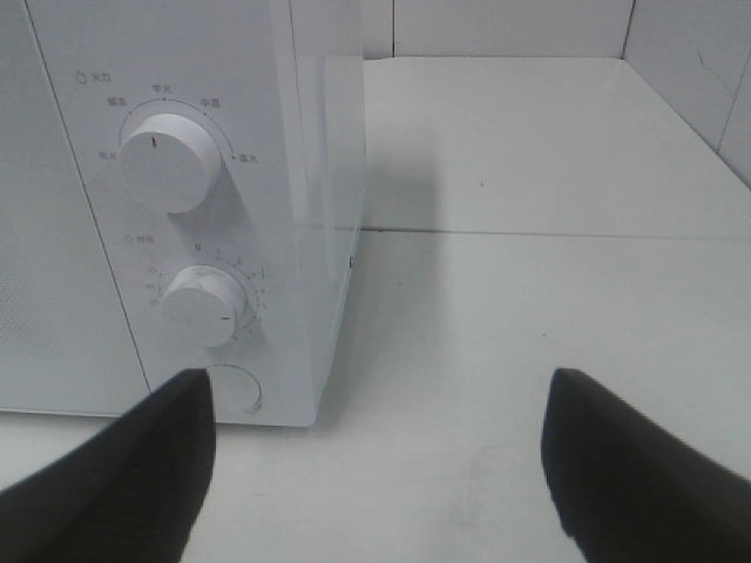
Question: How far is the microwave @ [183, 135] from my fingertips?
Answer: 15.5 centimetres

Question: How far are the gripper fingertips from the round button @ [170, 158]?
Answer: 15.5 centimetres

